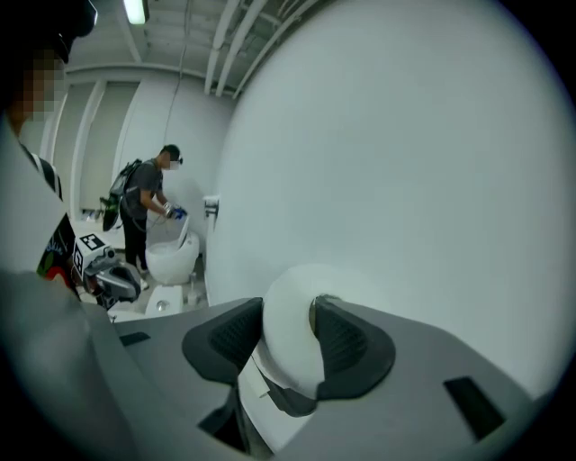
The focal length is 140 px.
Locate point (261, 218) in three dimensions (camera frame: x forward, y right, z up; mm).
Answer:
(349, -72, 30)

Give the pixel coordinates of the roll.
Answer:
[290,338]

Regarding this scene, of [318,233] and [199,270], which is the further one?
[199,270]

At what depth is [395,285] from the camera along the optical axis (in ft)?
0.357

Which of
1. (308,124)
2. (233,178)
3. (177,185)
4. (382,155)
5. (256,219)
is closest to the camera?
(382,155)

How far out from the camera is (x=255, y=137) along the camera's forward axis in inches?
19.40

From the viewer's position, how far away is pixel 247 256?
40.6 cm

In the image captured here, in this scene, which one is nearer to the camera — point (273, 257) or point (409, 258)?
point (409, 258)

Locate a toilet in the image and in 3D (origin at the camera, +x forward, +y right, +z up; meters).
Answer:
[172, 257], at (1.059, -1.121, -0.260)

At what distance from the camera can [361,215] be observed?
0.146 meters

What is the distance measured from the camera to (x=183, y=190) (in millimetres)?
1442

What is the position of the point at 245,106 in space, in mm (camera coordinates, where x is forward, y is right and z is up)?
(880, -368, 1035)

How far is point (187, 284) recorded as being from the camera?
1.228 m

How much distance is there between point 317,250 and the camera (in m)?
0.194

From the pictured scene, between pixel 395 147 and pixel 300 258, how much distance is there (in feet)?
0.659

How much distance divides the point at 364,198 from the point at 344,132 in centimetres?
11.0

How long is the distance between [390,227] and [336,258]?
75 mm

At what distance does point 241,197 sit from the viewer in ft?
1.672

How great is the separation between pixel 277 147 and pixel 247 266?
0.350 meters

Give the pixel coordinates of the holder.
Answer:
[286, 402]
